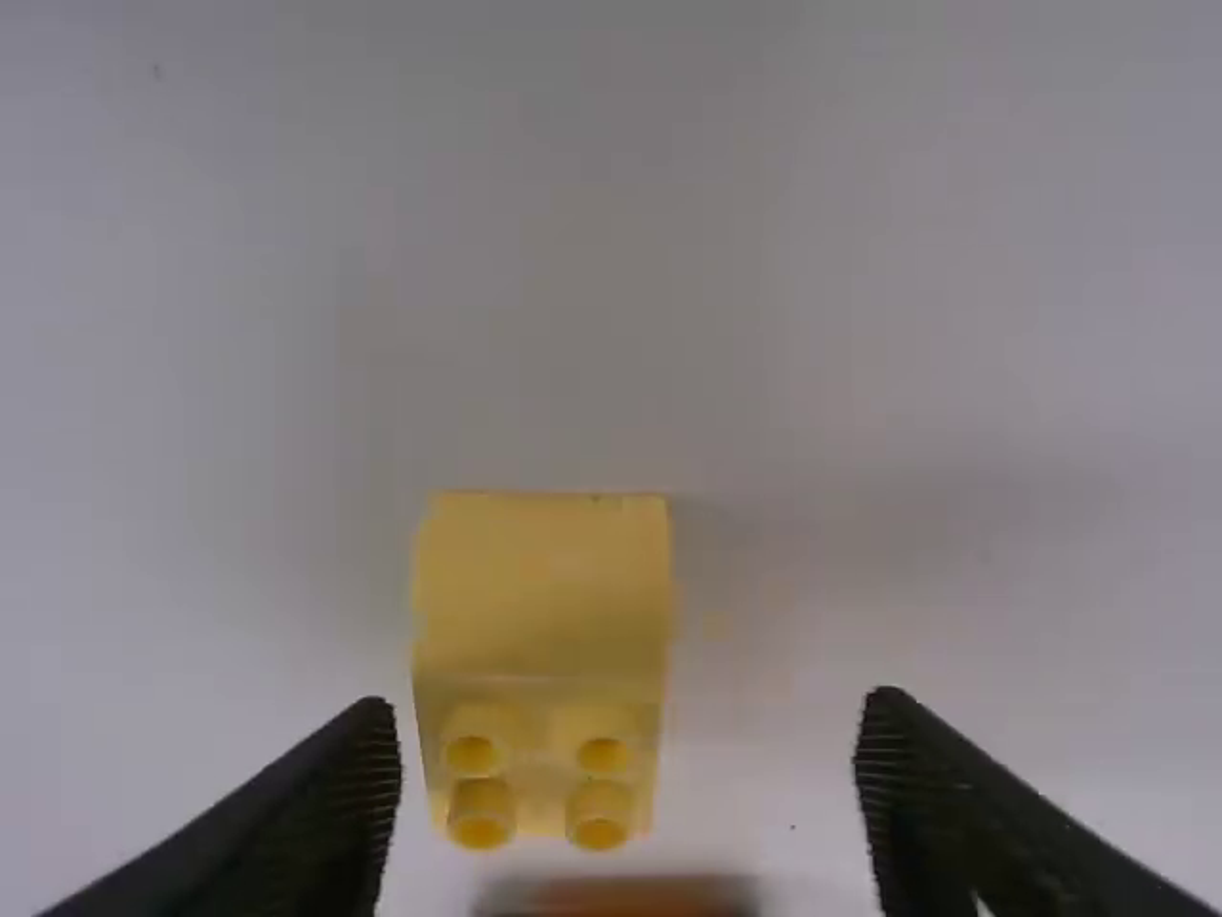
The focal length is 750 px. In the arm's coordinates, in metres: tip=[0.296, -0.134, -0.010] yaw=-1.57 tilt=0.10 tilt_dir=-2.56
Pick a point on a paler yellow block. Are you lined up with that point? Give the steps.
Paler yellow block: pixel (541, 591)
Going straight down, the gripper lands at: (631, 736)
Error right in the picture ≈ -0.011 m
Error up in the picture ≈ 0.018 m
Picture right, in the arm's axes = (cos(yaw), sin(yaw)) = (cos(-1.57), sin(-1.57)) = (0.001, -1.000)
Picture up, in the arm's axes = (-sin(yaw), cos(yaw)) = (1.000, 0.001)
Move = error right × picture right + error up × picture up = -0.011 × (0.001, -1.000) + 0.018 × (1.000, 0.001) = (0.018, 0.011) m
New position = tip + move = (0.296, -0.134) + (0.018, 0.011) = (0.314, -0.123) m
Length of the move = √(0.018² + 0.011²) = 0.021 m
Lined up (within 0.02 m)? 0.021 ≥ 0.02, so no
